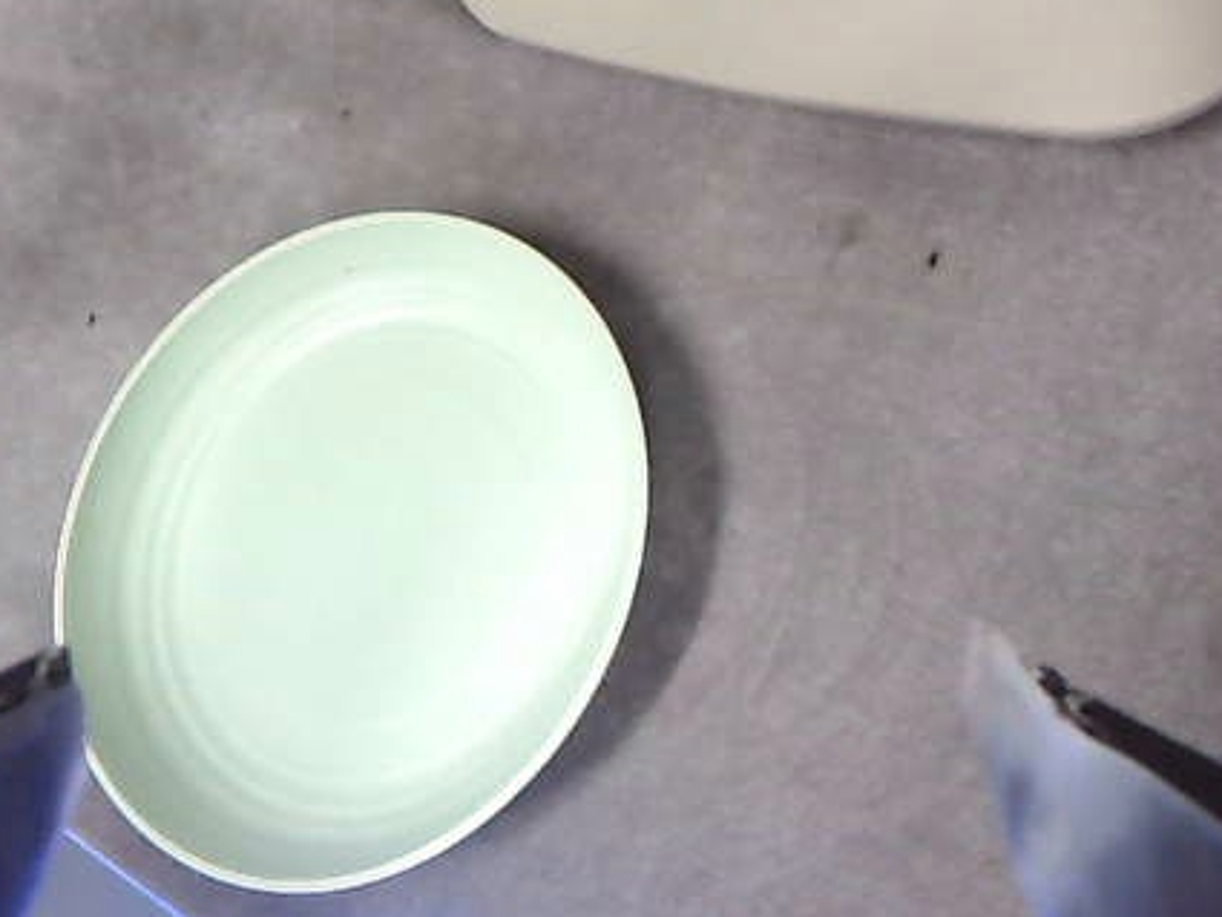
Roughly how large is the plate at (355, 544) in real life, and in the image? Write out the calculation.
True span: about 19.7 cm
Opposite edges: (193, 866), (508, 236)
Apparent span = sqrt((508 - 193)^2 + (866 - 236)^2) = 704 px
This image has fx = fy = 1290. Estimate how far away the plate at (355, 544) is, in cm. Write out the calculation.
Distance = focal length * true span / apparent span = 1290 * 19.7 / 704 = 36.1 cm
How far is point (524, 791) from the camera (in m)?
0.349
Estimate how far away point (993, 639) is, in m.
0.309
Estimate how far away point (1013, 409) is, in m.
0.323
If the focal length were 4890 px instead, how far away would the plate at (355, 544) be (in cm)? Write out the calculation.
Distance = focal length * true span / apparent span = 4890 * 19.7 / 704 = 136.8 cm
